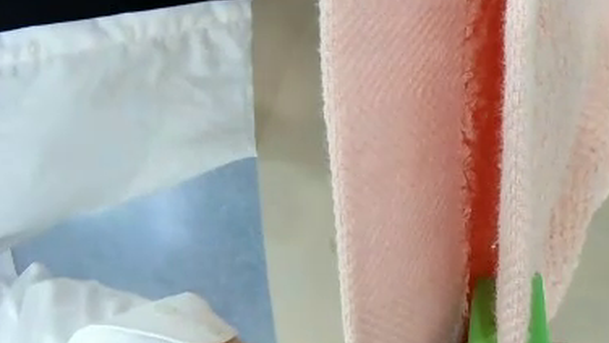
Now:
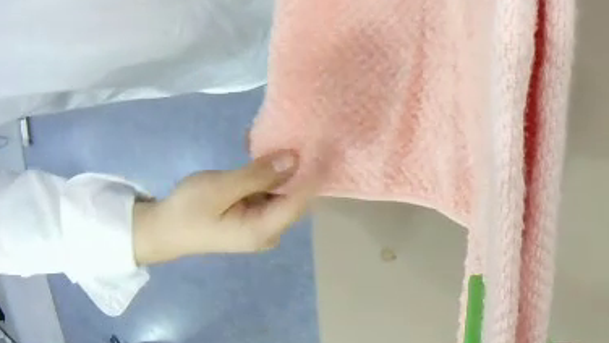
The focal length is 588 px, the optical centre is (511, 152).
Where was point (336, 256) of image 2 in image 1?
[288, 249]
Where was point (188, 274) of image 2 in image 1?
[157, 274]
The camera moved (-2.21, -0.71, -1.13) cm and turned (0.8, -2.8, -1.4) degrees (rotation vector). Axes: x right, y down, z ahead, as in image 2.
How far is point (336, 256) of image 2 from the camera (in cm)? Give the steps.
Match in image 1: (288, 249)
Lens distortion: too large to triangulate
Depth by eye ≈ 64.9 cm
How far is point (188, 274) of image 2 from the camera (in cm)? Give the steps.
Match in image 1: (157, 274)
Lens distortion: too large to triangulate
Depth by eye ≈ 202.4 cm
